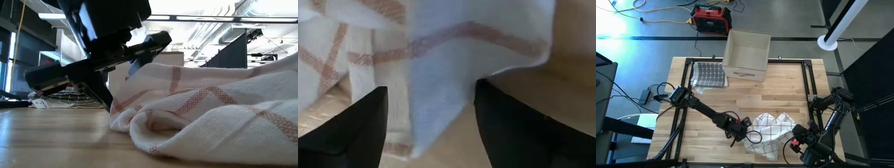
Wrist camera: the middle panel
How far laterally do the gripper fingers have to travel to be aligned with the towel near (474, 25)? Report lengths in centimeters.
Right by 1.2cm

